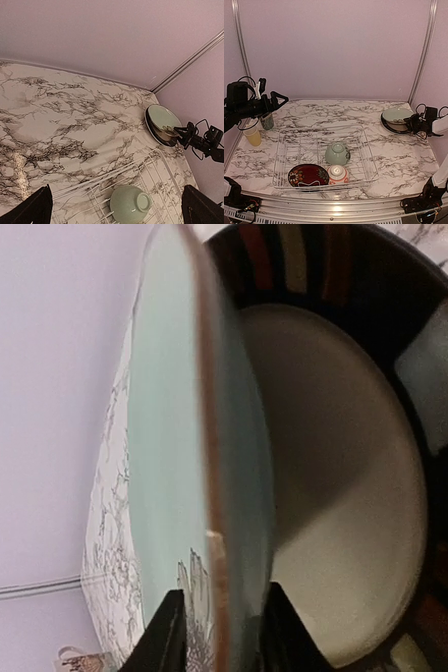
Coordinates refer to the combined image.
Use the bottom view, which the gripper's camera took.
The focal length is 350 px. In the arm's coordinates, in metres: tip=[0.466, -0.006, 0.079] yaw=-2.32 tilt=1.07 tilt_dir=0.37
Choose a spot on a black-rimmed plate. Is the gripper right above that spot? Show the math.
Black-rimmed plate: at (345, 489)
Going straight down, the gripper lands at: (325, 562)
Gap right in the picture ≈ 0.007 m
Gap up in the picture ≈ 0.029 m
Picture right, in the arm's axes = (cos(yaw), sin(yaw)) = (cos(-2.32), sin(-2.32)) = (-0.681, -0.732)
Picture up, in the arm's axes = (-sin(yaw), cos(yaw)) = (0.732, -0.681)
Move = gap right × picture right + gap up × picture up = 0.007 × (-0.681, -0.732) + 0.029 × (0.732, -0.681) = (0.016, -0.025) m
Target = tip + move = (0.466, -0.006) + (0.016, -0.025) = (0.482, -0.031) m
Distance to move = √(0.016² + (-0.025)²) = 0.030 m
Lined up (within 0.02 m)? 0.030 ≥ 0.02, so no
